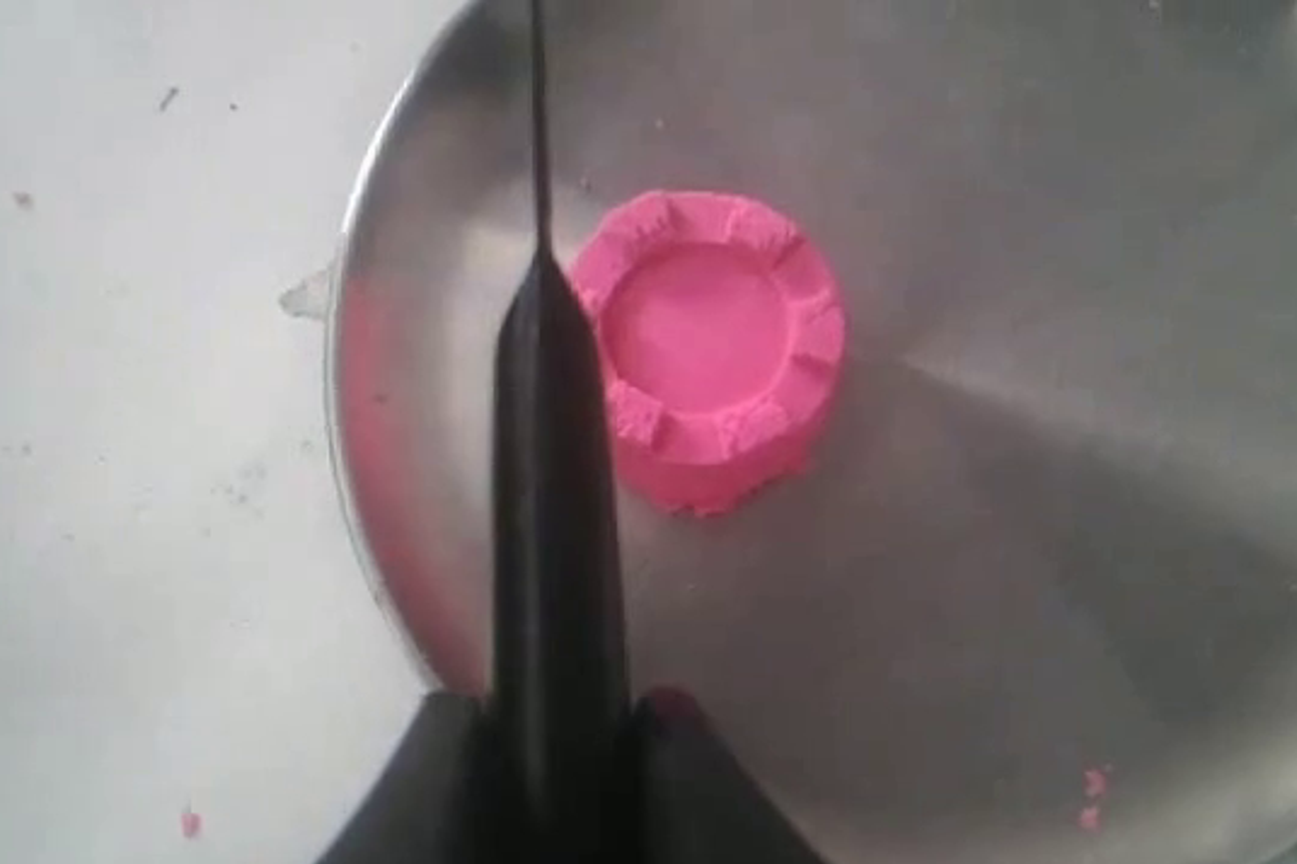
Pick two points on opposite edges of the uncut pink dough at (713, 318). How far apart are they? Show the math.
Real span ~ 7.0 cm
Edge pixels: (681, 193), (757, 491)
Span in pixels = sqrt((757 - 681)**2 + (491 - 193)**2) = 308 px
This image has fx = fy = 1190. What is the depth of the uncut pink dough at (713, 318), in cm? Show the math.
Distance = focal length * real span / span in pixels = 1190 * 7.0 / 308 = 27.0 cm
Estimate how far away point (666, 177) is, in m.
0.305
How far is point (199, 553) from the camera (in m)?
0.298
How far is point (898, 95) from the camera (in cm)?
30.4
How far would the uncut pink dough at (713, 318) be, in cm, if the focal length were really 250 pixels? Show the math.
Distance = focal length * real span / span in pixels = 250 * 7.0 / 308 = 5.7 cm
